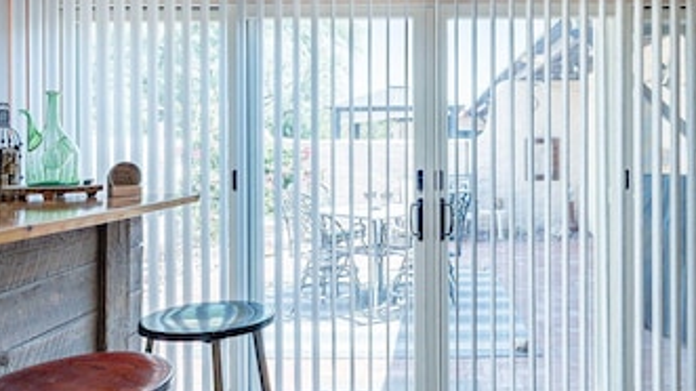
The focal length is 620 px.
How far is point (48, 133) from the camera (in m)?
2.121
